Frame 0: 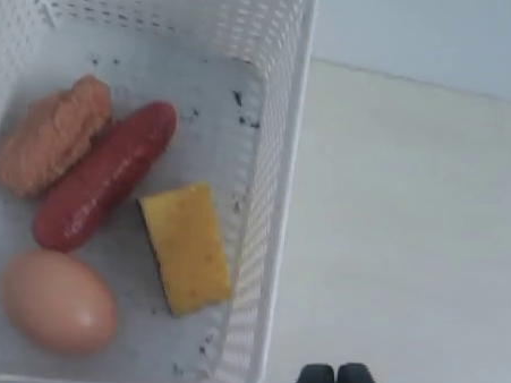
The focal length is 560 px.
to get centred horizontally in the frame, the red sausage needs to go right.
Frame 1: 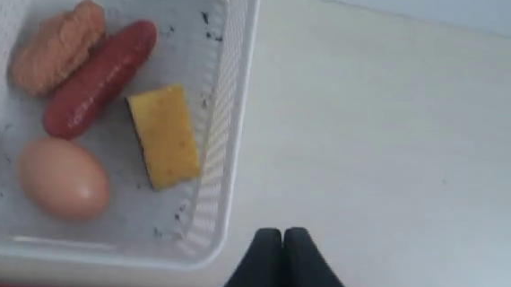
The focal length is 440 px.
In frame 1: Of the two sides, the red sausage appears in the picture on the left.
